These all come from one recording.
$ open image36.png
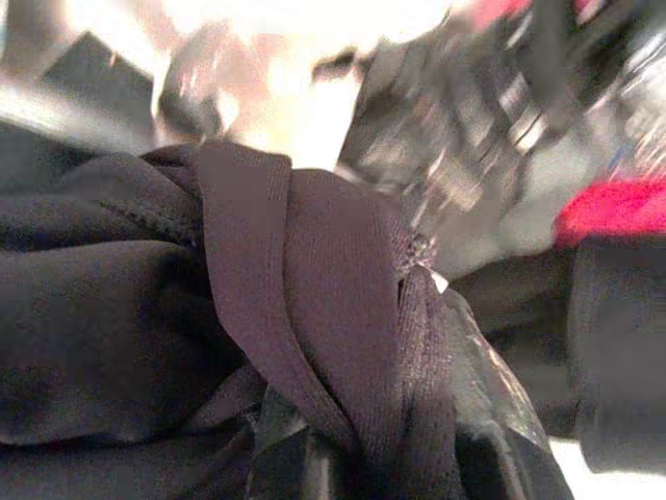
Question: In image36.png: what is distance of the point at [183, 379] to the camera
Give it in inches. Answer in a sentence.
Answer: The point at [183, 379] appears at a camera distance of 3.0 in.

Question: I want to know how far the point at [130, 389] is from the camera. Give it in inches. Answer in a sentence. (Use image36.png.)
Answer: Along the camera's viewing axis, the point at [130, 389] is 2.7 in out.

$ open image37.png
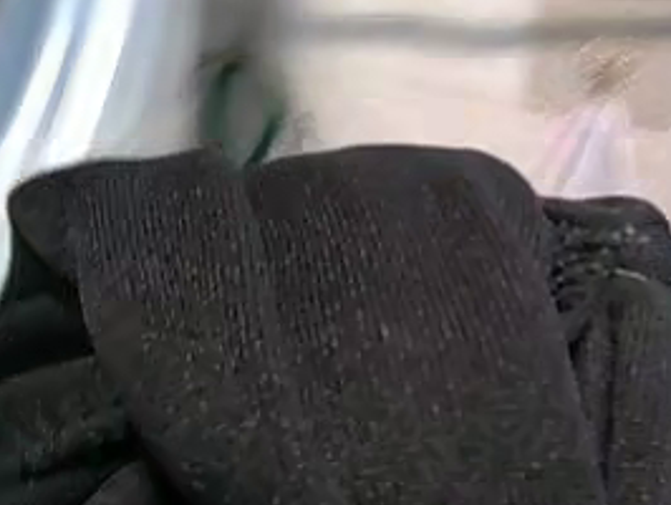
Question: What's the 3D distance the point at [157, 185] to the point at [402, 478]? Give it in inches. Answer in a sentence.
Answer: From the point at [157, 185] to the point at [402, 478] it is 1.3 in.

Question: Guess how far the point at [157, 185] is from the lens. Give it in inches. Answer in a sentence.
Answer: In this image, the depth of the point at [157, 185] is roughly 3.3 in.

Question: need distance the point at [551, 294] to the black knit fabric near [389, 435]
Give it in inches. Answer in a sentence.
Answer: Taking depth into account, the point at [551, 294] and the black knit fabric near [389, 435] are 0.8 in apart.

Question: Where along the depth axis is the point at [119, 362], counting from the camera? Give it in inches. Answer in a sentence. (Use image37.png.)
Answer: The point at [119, 362] lies at roughly 2.9 in from the camera.

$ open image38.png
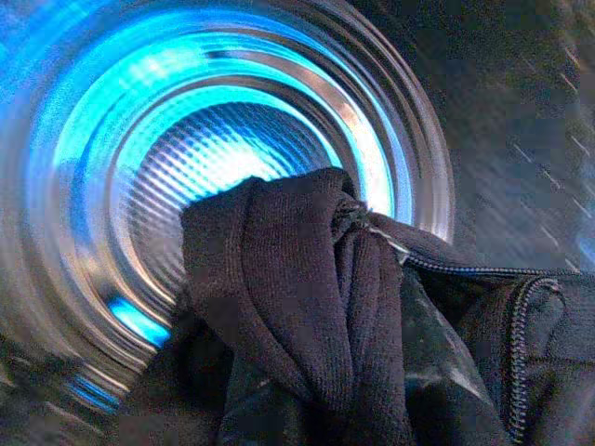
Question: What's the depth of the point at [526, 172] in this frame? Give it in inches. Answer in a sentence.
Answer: Relative to the camera, the point at [526, 172] sits at a depth of 16.1 in.

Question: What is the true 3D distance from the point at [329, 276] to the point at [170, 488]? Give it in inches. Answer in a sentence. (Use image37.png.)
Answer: A straight line from the point at [329, 276] to the point at [170, 488] would be 0.7 in long.

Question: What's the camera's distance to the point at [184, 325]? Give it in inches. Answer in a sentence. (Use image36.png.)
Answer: In camera coordinates, the point at [184, 325] has a depth of 3.1 in.

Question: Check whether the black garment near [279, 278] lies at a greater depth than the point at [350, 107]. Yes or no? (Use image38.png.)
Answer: no

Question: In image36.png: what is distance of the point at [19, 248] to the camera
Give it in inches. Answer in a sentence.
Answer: The picture puts the point at [19, 248] at a depth of 3.0 in.

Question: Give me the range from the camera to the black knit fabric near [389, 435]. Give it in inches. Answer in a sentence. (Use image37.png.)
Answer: From where the picture was taken, the black knit fabric near [389, 435] is about 2.5 in away.

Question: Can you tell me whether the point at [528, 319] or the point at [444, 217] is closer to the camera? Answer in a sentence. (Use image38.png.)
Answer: In the depth comparison of the point at [528, 319] and the point at [444, 217], the closer one is the point at [528, 319].

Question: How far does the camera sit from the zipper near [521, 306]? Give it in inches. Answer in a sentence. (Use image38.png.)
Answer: The estimated depth of the zipper near [521, 306] from the camera is 3.1 in.

